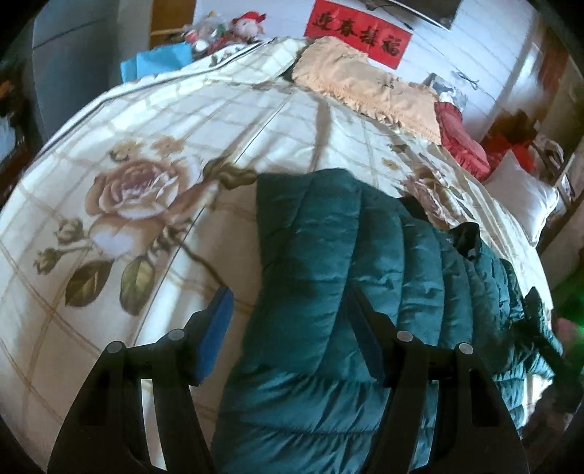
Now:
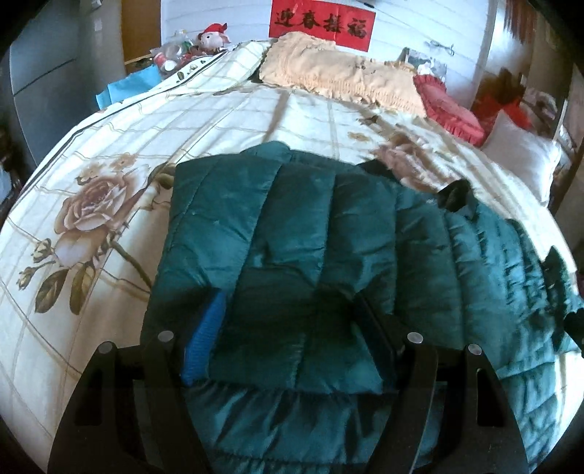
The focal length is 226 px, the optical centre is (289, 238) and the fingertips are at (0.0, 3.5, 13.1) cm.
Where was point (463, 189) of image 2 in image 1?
[473, 231]
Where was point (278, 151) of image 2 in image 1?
[349, 181]
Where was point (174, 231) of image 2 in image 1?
[282, 245]
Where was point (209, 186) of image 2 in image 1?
[310, 207]
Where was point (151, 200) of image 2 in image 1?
[214, 199]
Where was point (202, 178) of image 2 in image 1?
[301, 197]
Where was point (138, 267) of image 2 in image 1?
[212, 270]
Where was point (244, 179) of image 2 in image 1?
[336, 209]
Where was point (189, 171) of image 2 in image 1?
[280, 186]
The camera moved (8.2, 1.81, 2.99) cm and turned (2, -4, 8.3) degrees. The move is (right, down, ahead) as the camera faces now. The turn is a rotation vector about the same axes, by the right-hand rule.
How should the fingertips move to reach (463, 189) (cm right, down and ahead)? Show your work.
Same point in image 1: (473, 231)
Lens distortion: too large to triangulate
Depth ≈ 21.9 cm
Right of the camera ≈ 22.2 cm
Down from the camera ≈ -6.3 cm
Offset = (right, down, depth) − fingertips = (22.2, -6.3, 21.9) − (0.0, 3.5, 13.1) = (22.2, -9.8, 8.8) cm
Between the fingers? no
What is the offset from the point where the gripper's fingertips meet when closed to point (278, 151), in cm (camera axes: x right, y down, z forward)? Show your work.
Same point in image 1: (349, 181)
Lens distortion: small
Corrected for the turn = (349, 181) rotated by (-2, 4, -8.3) degrees = (357, 179)
Parallax in x = 357 − 278 = 79 px
Pixels from centre = 357 − 289 = 68 px
Depth = (focal length × move right − pixels from centre × move ahead) ÷ parallax = (226 × 8.2 − 68 × 2.99) ÷ 79 = (1853.2 − 203.32) ÷ 79 = 1649.88 ÷ 79 = 20.9 cm
Right of the camera ≈ -1.1 cm
Down from the camera ≈ -8.5 cm
Offset = (right, down, depth) − fingertips = (-1.1, -8.5, 20.9) − (0.0, 3.5, 13.1) = (-1.1, -12.0, 7.8) cm
Between the fingers? no
